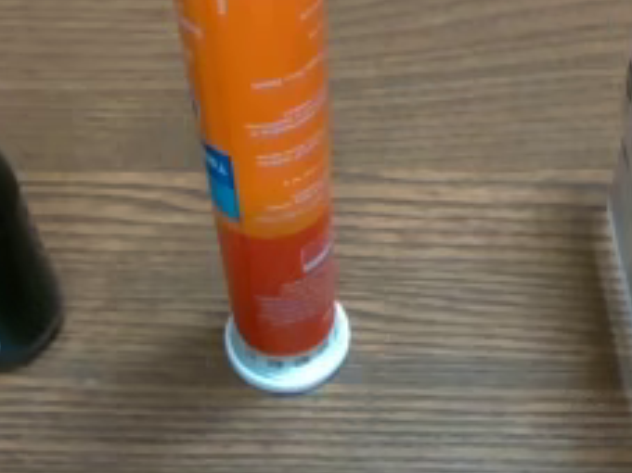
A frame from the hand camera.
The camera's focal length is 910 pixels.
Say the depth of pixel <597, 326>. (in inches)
approximately 10.0 inches
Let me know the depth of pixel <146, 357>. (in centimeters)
approximately 25.6 centimeters
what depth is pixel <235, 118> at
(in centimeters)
approximately 17.3 centimeters
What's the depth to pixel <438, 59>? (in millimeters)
approximately 334 millimeters
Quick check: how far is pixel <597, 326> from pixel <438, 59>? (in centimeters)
approximately 12.6 centimeters
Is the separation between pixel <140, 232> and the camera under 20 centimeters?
no
